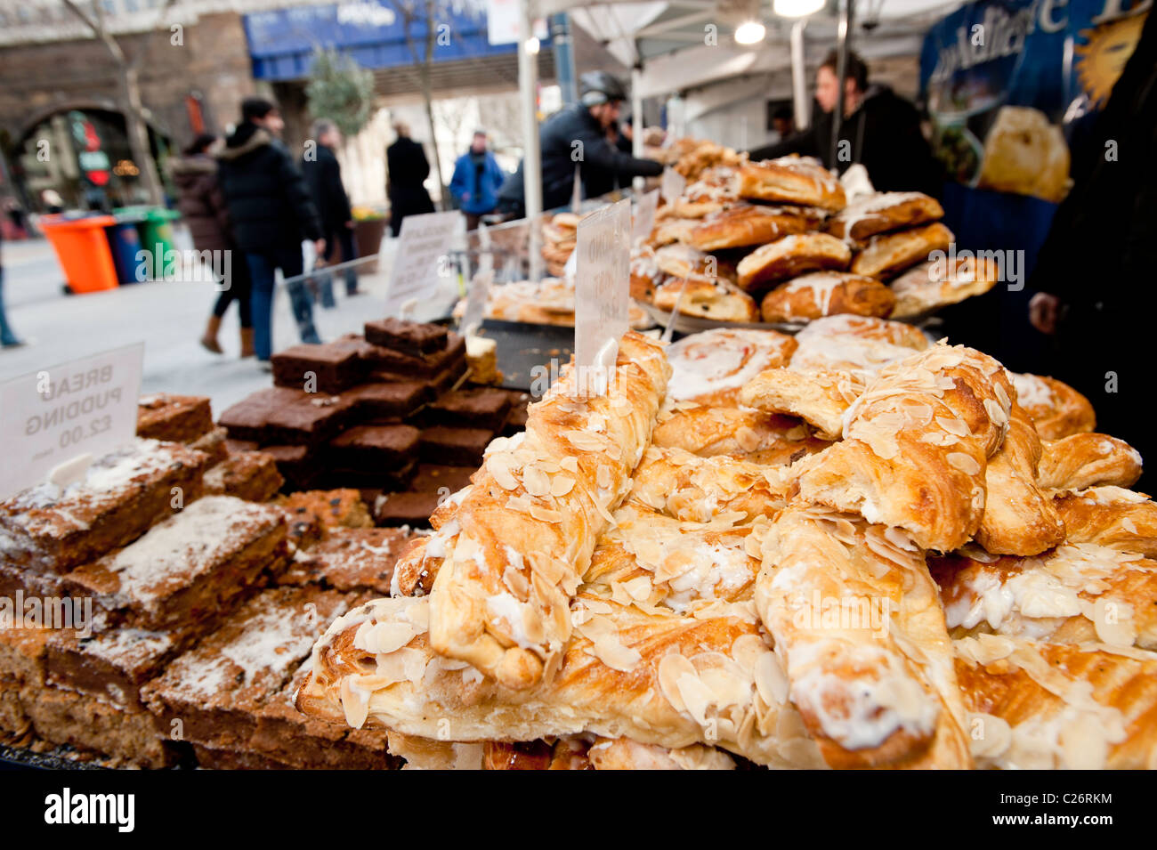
3D dist the baked pastry with icing at (862, 641) to the danish pastry at (828, 297): 565 millimeters
distance from camera to the baked pastry with icing at (862, 641): 315 millimeters
measured depth of the white price card at (602, 287): 539 millimeters
measured distance the glazed pastry at (542, 521) to the white price card at (602, 287): 212 millimeters
direct distance pixel (22, 689)–pixel (663, 485): 532 millimeters
